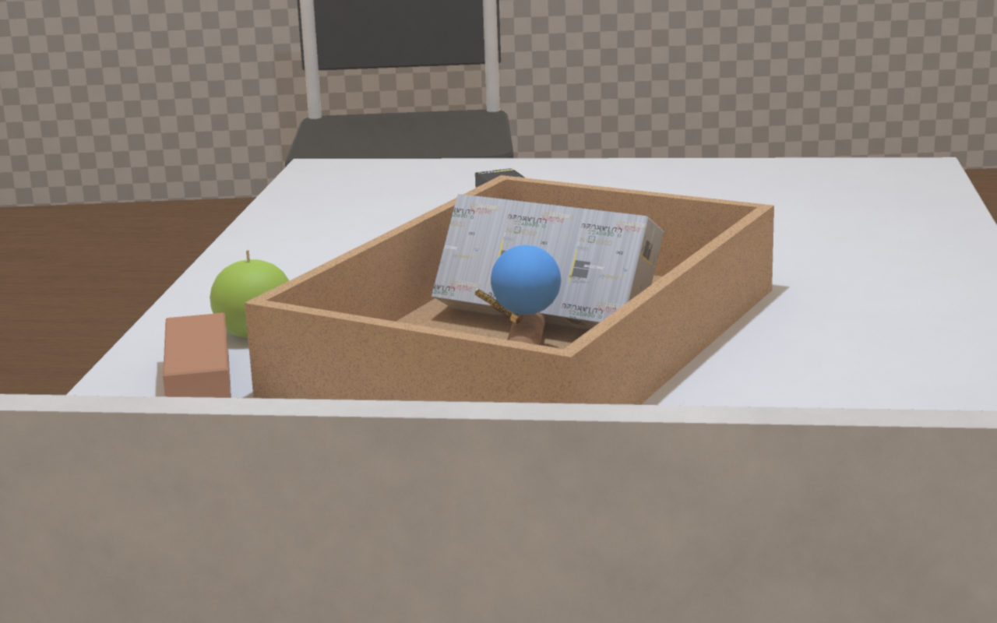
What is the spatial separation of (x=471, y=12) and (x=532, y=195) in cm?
197.8

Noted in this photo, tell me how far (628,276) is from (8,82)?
3.566 metres

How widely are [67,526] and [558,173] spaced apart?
1.023 m

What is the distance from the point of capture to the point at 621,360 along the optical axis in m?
1.090

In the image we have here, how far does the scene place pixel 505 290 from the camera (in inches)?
46.65

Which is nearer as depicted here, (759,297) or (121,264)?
(759,297)

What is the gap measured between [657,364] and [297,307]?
26.0cm

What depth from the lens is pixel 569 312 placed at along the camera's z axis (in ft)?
4.063

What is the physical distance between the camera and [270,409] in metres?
0.766

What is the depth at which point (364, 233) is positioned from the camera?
1.553 m

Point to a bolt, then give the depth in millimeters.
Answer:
(498,306), 1222 millimeters

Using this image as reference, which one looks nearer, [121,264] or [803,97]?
[121,264]

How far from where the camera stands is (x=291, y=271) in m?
1.447

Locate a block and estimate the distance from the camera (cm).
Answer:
(196,357), 114.8 cm

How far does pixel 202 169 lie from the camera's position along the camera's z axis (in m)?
4.520

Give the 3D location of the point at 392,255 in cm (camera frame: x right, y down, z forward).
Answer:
(-8.5, -4.5, 128.6)

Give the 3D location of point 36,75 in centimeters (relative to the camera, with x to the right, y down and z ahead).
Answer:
(-128.0, -65.2, 441.8)

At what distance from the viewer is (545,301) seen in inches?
46.85

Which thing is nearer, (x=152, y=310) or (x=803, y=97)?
(x=152, y=310)
